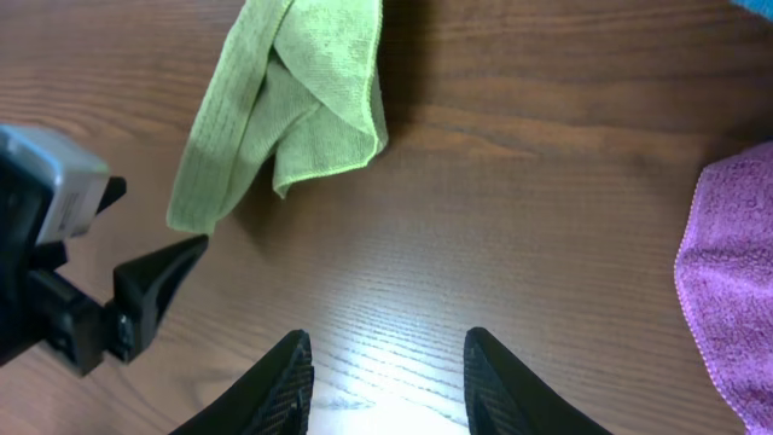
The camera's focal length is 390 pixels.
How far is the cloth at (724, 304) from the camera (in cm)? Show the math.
Physical size ~ 11.6 cm
Edges: (724, 161), (724, 398)
Apparent size = 398 - 161 = 237 px
Depth = focal length * physical size / apparent size = 390 * 11.6 / 237 = 19.1 cm
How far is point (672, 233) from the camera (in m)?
0.209
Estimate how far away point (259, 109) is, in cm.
29.3
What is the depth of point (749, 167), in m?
0.175
